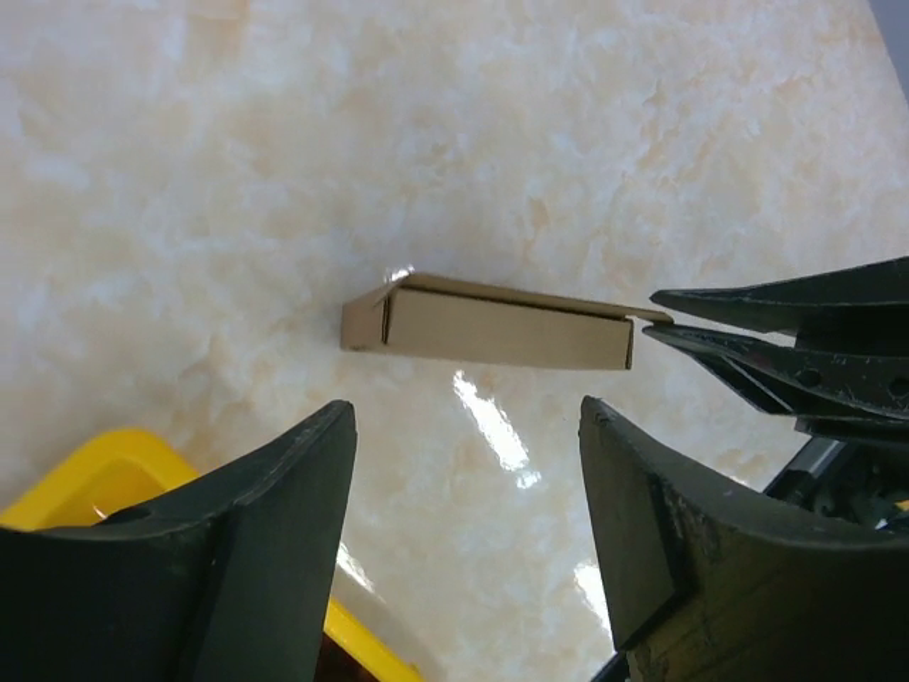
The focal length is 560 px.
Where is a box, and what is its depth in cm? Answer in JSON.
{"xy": [421, 316], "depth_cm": 23.5}
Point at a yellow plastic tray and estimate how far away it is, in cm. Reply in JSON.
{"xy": [124, 468], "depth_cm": 21.3}
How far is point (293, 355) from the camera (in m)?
0.29
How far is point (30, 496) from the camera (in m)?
0.20
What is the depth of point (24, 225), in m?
0.25
